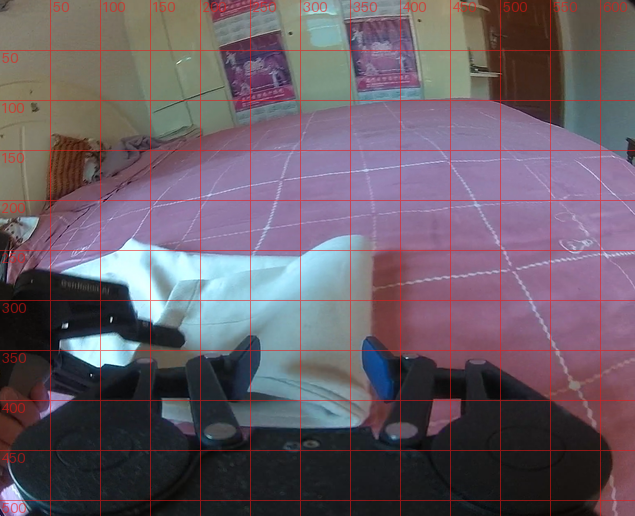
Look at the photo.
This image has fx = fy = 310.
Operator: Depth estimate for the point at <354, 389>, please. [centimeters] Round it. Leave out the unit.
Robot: 16
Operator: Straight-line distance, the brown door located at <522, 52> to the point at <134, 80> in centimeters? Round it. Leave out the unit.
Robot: 291
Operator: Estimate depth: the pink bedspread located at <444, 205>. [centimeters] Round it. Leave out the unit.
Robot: 41
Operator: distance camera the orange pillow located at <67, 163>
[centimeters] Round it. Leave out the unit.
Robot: 94
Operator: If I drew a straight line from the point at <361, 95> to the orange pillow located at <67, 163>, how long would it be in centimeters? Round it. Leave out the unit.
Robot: 162
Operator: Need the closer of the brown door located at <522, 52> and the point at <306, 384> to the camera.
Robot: point at <306, 384>
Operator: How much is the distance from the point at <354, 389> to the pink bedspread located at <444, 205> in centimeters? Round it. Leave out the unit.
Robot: 33
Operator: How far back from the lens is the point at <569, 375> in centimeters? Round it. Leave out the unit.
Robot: 17
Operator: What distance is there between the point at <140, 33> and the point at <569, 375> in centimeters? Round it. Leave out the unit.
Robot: 242
